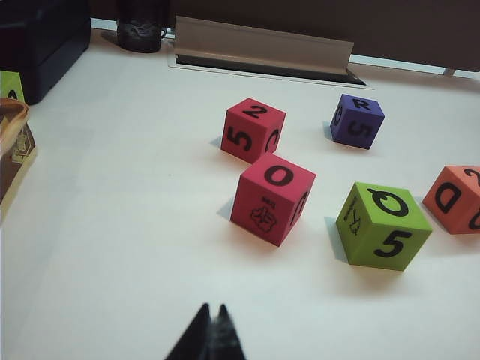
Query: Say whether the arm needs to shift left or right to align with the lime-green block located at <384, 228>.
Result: Right.
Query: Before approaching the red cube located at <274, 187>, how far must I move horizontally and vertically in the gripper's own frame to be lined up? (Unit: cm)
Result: Right 3.0cm and down 5.6cm.
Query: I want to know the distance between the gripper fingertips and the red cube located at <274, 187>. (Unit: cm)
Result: 18.0cm.
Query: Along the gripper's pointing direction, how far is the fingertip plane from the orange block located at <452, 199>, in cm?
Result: 23.3cm.
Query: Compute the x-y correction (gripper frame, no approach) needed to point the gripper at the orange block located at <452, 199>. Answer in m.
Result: Right 0.216m and down 0.105m.
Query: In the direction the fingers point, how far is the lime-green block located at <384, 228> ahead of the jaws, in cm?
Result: 14.8cm.
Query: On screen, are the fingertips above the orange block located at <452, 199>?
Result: No.
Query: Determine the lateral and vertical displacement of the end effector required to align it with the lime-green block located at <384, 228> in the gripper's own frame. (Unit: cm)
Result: Right 11.4cm and down 8.0cm.
